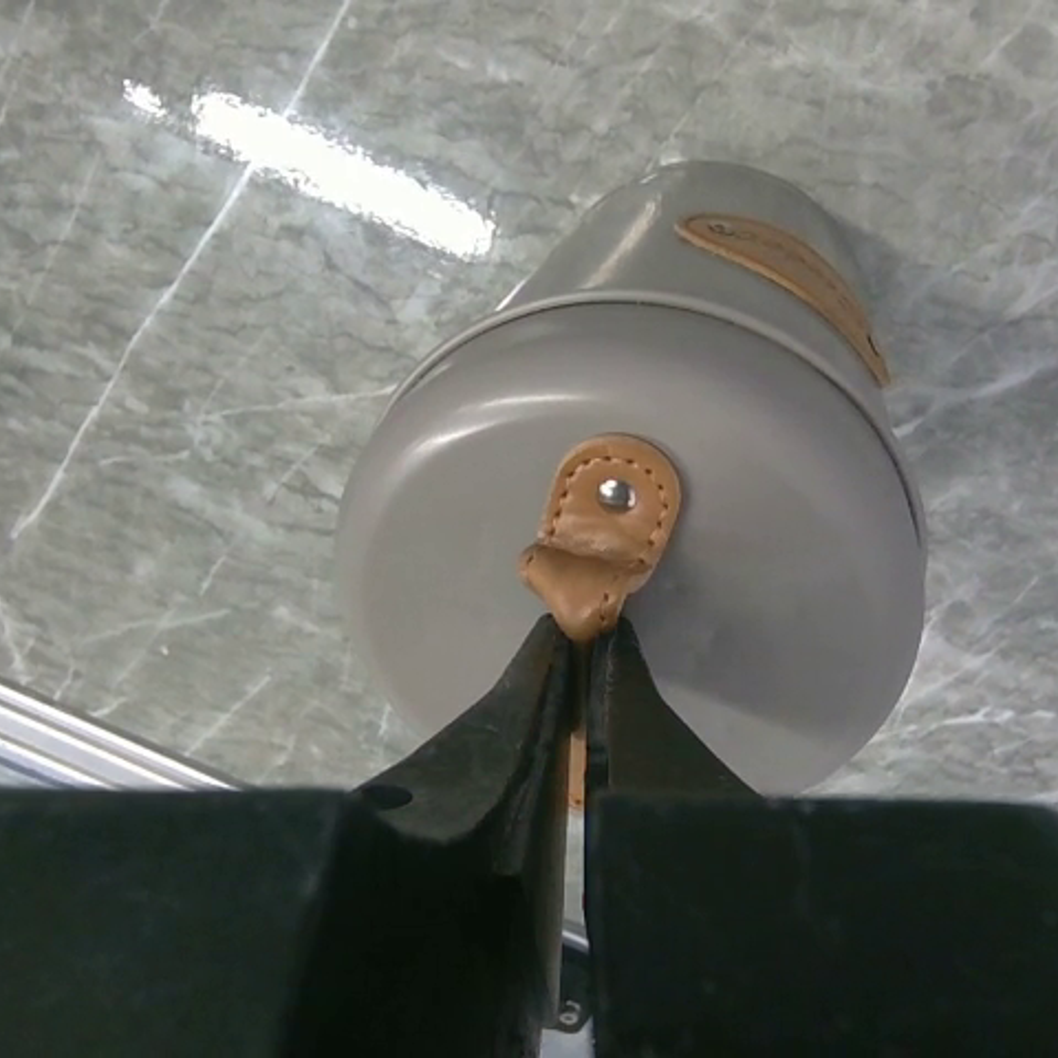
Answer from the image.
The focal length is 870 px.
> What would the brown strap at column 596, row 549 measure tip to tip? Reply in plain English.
Measured along its longest side, the brown strap at column 596, row 549 is about 3.0 centimetres.
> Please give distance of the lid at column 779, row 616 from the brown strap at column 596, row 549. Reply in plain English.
distance from the lid at column 779, row 616 to the brown strap at column 596, row 549 is roughly 3.3 centimetres
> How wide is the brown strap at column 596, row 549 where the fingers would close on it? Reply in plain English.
In reality, the brown strap at column 596, row 549 is 1.9 centimetres wide.
